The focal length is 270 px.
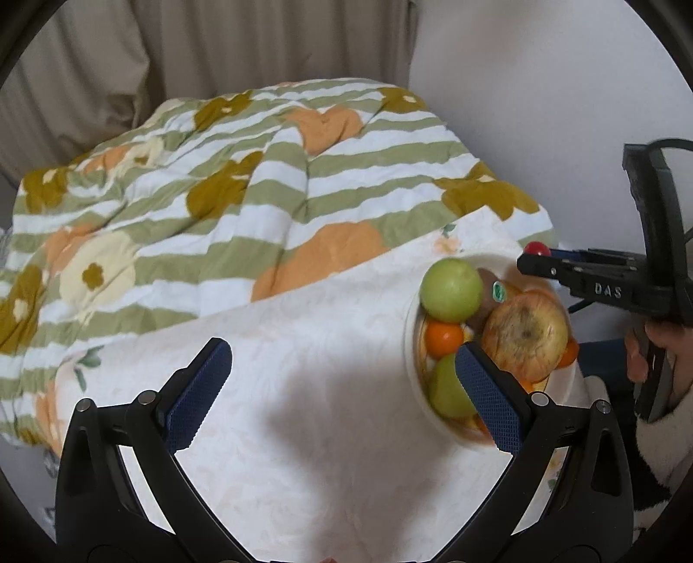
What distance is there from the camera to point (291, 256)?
471 millimetres

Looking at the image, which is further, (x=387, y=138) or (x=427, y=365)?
(x=387, y=138)

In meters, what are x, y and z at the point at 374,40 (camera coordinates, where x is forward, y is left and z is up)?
(0.908, -0.136, 1.044)

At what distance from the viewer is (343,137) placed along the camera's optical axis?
2.253ft

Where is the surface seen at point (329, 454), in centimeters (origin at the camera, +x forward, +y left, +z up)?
(18.3, 1.3, -15.9)

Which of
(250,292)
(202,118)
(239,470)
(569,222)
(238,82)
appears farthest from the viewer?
(238,82)

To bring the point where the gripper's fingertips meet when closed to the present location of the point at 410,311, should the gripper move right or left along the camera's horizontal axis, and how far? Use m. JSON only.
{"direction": "right", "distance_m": 0.055}

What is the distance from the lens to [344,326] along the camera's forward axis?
242mm

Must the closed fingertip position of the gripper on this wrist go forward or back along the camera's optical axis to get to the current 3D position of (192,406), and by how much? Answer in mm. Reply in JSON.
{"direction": "back", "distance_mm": 60}

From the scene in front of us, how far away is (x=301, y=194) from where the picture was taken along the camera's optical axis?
1.808ft

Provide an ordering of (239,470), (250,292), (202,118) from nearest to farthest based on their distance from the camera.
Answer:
(239,470), (250,292), (202,118)

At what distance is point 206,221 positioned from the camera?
1.720 ft

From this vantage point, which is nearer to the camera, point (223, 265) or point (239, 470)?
point (239, 470)

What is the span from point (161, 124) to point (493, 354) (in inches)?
43.55

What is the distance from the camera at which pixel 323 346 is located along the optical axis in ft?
0.76

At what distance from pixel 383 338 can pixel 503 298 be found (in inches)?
4.62

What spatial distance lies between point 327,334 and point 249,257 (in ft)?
0.79

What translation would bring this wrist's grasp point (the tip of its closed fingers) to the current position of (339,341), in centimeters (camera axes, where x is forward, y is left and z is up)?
(10.5, 0.4, -3.4)

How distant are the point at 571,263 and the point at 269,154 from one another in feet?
1.95

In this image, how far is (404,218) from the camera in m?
0.48

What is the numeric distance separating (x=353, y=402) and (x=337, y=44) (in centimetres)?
130.9

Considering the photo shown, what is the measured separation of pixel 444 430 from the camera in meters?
0.17

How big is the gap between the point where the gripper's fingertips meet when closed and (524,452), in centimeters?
9.9

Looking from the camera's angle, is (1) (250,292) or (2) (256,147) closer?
(1) (250,292)

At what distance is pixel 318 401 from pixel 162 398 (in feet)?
0.55

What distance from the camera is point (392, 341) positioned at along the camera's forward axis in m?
0.24

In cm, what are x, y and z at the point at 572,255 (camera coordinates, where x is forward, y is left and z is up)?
(18.0, -21.1, 0.9)
